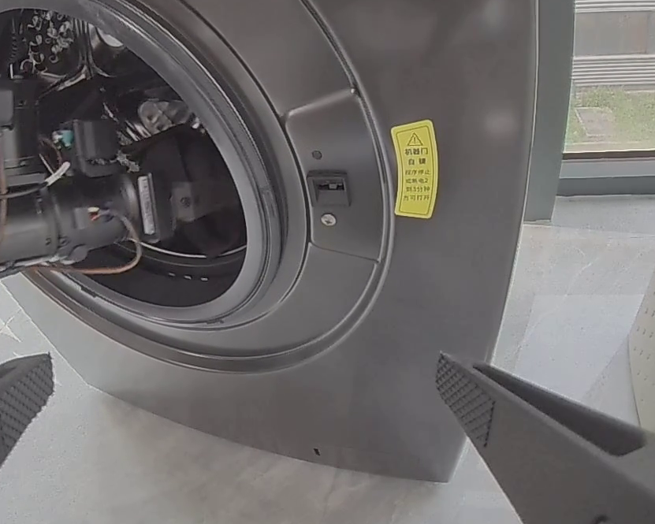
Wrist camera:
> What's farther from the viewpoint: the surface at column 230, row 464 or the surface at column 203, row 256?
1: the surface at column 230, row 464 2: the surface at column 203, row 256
1
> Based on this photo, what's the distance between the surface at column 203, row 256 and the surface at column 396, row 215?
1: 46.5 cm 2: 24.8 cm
2
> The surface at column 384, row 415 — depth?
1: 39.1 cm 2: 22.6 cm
1
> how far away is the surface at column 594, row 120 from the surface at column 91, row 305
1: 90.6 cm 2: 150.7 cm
1
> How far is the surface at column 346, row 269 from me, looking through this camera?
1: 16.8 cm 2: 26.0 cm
2
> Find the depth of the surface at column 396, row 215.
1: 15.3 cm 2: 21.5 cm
2
